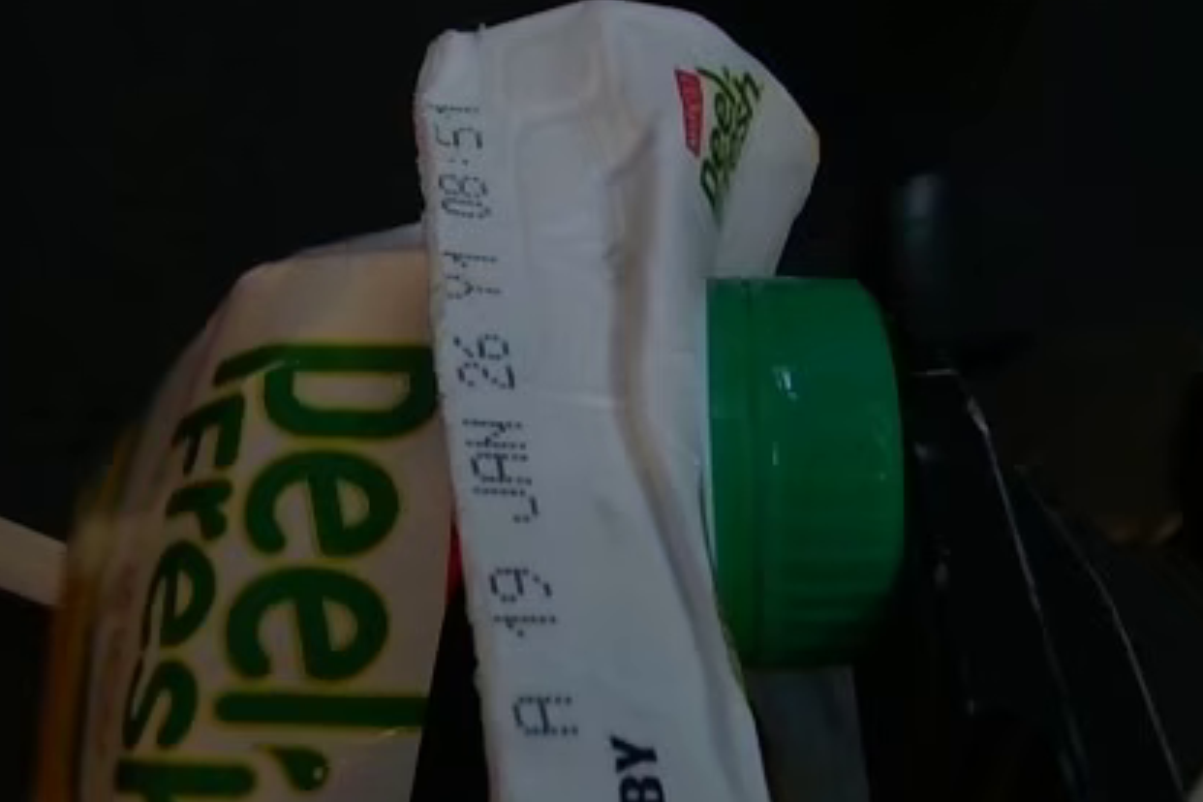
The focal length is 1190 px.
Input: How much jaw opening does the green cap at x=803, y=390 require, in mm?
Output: 12 mm
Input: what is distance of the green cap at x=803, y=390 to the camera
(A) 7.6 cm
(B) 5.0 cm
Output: A
